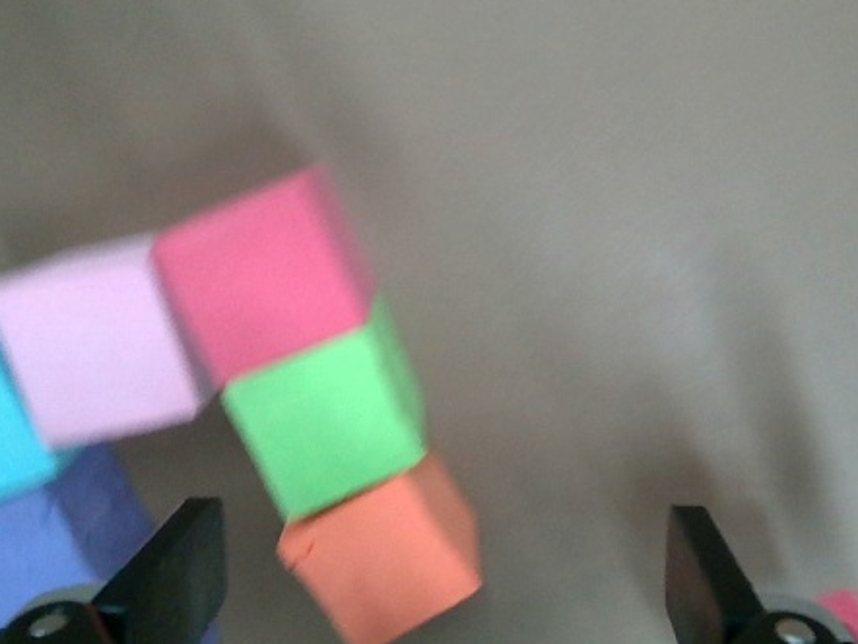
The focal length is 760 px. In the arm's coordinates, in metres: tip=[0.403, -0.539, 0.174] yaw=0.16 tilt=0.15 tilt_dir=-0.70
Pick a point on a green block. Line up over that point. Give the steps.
Green block: at (327, 419)
Spot straight below the gripper: (433, 317)
Gap right in the image ≈ -0.042 m
Gap up in the image ≈ -0.023 m
Image right, in the arm's axes = (cos(yaw), sin(yaw)) = (cos(0.16), sin(0.16)) = (0.987, 0.159)
Image up, in the arm's axes = (-sin(yaw), cos(yaw)) = (-0.159, 0.987)
Move = gap right × image right + gap up × image up = -0.042 × (0.987, 0.159) + (-0.023) × (-0.159, 0.987) = (-0.038, -0.029) m
Goal = tip + move = (0.403, -0.539) + (-0.038, -0.029) = (0.365, -0.568) m
Length of the move = √((-0.038)² + (-0.029)²) = 0.048 m
Already lined up (within 0.02 m)? 0.048 ≥ 0.02, so no
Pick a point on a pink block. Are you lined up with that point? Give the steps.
Pink block: at (266, 278)
Spot straight below the gripper: (433, 317)
Gap right in the image ≈ -0.060 m
Gap up in the image ≈ 0.034 m
Image right, in the arm's axes = (cos(yaw), sin(yaw)) = (cos(0.16), sin(0.16)) = (0.987, 0.159)
Image up, in the arm's axes = (-sin(yaw), cos(yaw)) = (-0.159, 0.987)
Move = gap right × image right + gap up × image up = -0.060 × (0.987, 0.159) + 0.034 × (-0.159, 0.987) = (-0.065, 0.024) m
Goal = tip + move = (0.403, -0.539) + (-0.065, 0.024) = (0.338, -0.515) m
Length of the move = √((-0.065)² + 0.024²) = 0.069 m
Lined up (within 0.02 m)? 0.069 ≥ 0.02, so no
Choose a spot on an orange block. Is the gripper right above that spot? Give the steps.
Orange block: at (387, 559)
Spot straight below the gripper: (433, 317)
Gap right in the image ≈ -0.023 m
Gap up in the image ≈ -0.083 m
Image right, in the arm's axes = (cos(yaw), sin(yaw)) = (cos(0.16), sin(0.16)) = (0.987, 0.159)
Image up, in the arm's axes = (-sin(yaw), cos(yaw)) = (-0.159, 0.987)
Move = gap right × image right + gap up × image up = -0.023 × (0.987, 0.159) + (-0.083) × (-0.159, 0.987) = (-0.010, -0.086) m
Goal = tip + move = (0.403, -0.539) + (-0.010, -0.086) = (0.393, -0.625) m
Length of the move = √((-0.010)² + (-0.086)²) = 0.087 m
Lined up (within 0.02 m)? 0.087 ≥ 0.02, so no
